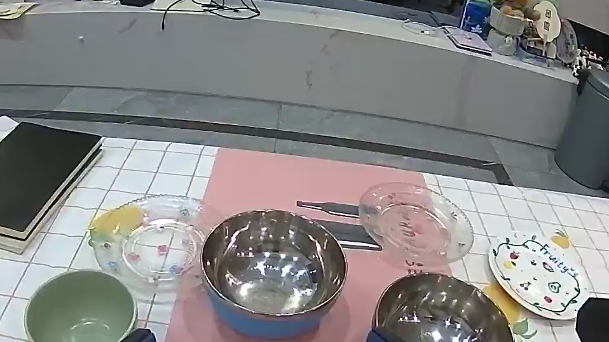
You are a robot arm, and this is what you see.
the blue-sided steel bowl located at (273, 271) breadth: 12.4 cm
